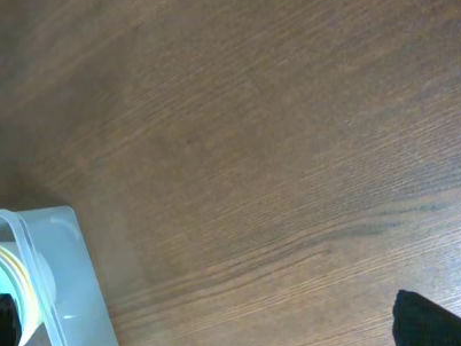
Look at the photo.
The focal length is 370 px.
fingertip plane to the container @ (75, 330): 17.6 cm
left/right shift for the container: 11.2 cm to the left
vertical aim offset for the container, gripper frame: 19.4 cm down
